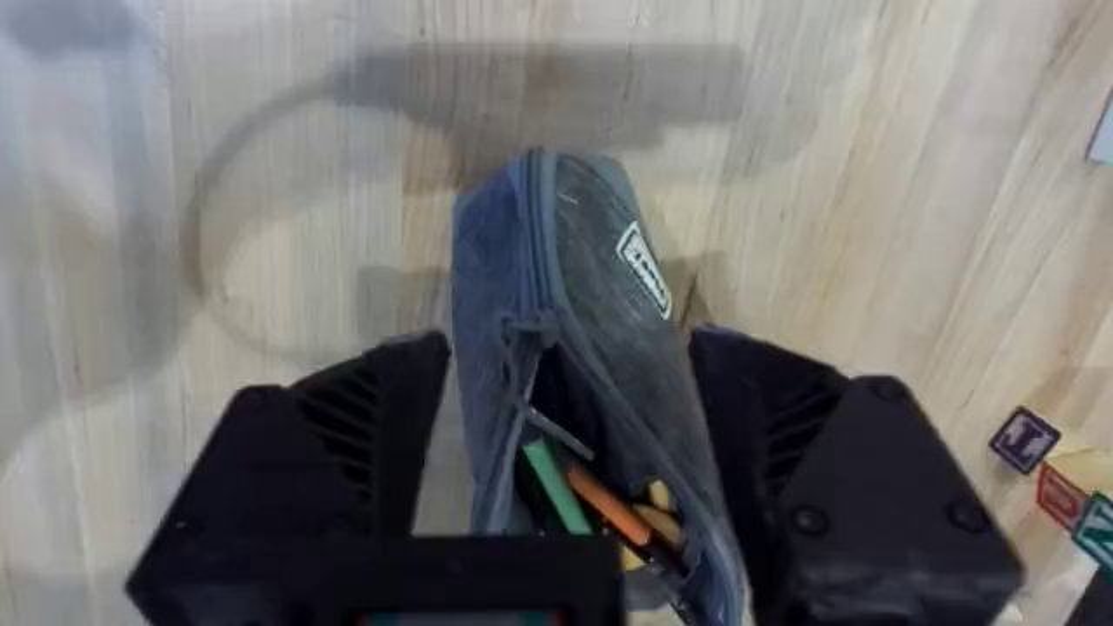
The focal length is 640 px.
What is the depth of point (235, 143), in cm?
25.7
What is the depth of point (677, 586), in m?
0.315
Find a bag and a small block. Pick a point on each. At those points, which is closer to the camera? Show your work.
Bag: pixel (566, 339), depth: about 20.6 cm
Small block: pixel (1026, 437), depth: about 34.2 cm
Depths: 20.6 < 34.2
Closer: bag
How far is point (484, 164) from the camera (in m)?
0.271
